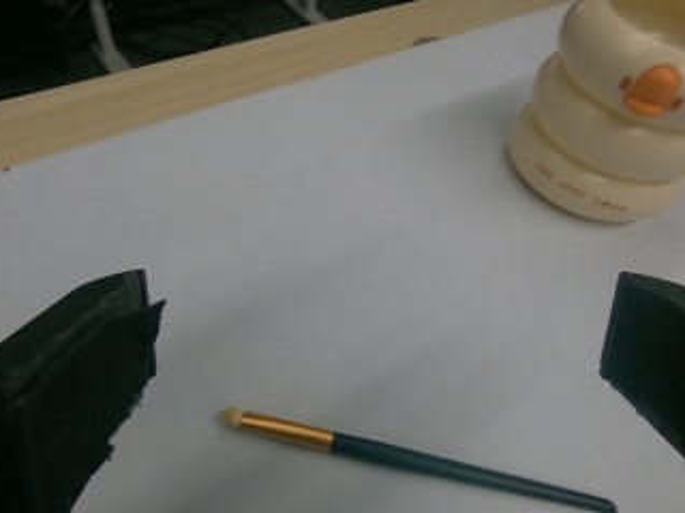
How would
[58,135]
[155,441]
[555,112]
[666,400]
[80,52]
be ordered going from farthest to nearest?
[80,52]
[58,135]
[555,112]
[155,441]
[666,400]

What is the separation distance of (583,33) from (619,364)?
20.3 centimetres

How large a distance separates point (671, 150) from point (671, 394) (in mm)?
206

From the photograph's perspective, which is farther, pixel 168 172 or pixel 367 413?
pixel 168 172

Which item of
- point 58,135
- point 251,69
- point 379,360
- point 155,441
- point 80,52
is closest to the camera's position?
point 155,441

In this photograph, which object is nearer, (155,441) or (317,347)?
(155,441)

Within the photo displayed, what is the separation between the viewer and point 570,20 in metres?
0.23

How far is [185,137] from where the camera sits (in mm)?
280

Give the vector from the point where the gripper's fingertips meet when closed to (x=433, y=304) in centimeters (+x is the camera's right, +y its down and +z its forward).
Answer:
(3.6, 1.6, 11.4)

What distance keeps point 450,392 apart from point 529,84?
0.27m

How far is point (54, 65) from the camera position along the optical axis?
139.4cm

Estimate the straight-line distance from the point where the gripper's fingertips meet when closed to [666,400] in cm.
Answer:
6.1

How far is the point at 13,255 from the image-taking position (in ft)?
0.71

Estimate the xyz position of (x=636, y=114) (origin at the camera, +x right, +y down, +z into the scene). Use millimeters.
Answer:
(135, -66, 214)

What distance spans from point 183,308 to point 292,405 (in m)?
0.07

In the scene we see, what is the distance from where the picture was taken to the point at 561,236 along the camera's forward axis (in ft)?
0.87

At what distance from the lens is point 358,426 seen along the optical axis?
0.19 m

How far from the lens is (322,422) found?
0.617 feet

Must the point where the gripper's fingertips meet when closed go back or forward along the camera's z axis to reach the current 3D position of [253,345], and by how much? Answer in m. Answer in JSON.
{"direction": "forward", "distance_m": 0.091}

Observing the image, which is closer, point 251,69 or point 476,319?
point 476,319

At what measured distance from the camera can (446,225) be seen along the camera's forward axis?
0.855 feet

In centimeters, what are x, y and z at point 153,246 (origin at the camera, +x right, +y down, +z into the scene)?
(-9.4, -0.5, 23.0)

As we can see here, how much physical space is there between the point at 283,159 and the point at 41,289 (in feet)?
0.47

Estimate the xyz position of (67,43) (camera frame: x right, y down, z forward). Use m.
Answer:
(-0.916, -0.709, 1.521)

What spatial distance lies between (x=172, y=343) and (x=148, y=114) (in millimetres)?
192

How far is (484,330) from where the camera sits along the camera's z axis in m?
0.22

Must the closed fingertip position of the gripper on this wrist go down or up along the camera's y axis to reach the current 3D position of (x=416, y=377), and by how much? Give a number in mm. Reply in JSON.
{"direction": "down", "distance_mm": 46}
